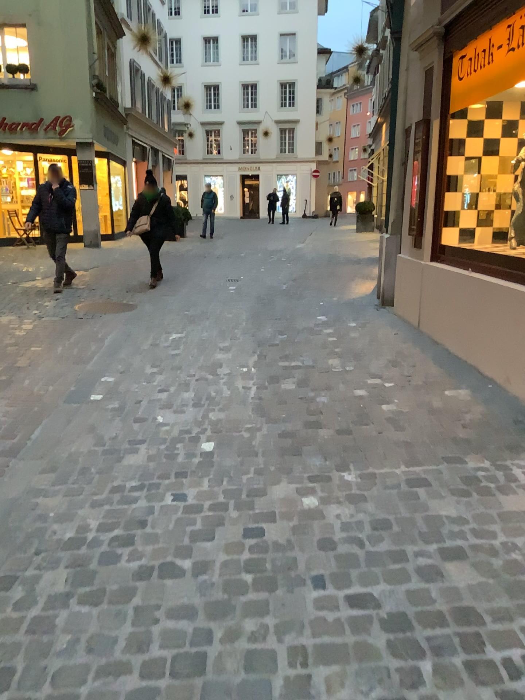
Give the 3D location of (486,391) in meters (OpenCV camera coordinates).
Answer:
(1.43, 0.31, 3.67)

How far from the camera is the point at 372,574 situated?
197 cm

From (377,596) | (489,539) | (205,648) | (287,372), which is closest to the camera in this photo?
(205,648)

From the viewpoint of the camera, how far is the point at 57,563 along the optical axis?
82.3 inches

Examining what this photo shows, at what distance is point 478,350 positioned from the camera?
4027 mm

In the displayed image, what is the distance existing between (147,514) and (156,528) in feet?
0.38

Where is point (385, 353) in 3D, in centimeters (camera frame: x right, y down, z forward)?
(99, 8, 460)

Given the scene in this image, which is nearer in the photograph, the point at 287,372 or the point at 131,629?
the point at 131,629

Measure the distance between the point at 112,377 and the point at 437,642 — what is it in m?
3.11

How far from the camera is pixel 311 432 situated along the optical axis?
10.5 ft

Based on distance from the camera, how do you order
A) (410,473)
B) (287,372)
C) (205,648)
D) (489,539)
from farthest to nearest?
(287,372), (410,473), (489,539), (205,648)

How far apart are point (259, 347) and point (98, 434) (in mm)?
1963

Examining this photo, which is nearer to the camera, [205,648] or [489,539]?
[205,648]

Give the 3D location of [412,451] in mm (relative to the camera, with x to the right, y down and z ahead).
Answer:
(760, 546, 2898)

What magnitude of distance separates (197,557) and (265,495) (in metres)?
0.51

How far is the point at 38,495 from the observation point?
101 inches

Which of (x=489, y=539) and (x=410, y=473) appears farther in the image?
(x=410, y=473)

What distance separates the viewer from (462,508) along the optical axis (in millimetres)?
2340

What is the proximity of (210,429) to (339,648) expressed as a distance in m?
1.72

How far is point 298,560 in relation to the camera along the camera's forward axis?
6.74ft

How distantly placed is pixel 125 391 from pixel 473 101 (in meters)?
3.28

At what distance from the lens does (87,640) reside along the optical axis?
1.72 metres

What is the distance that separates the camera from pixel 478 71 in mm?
4203
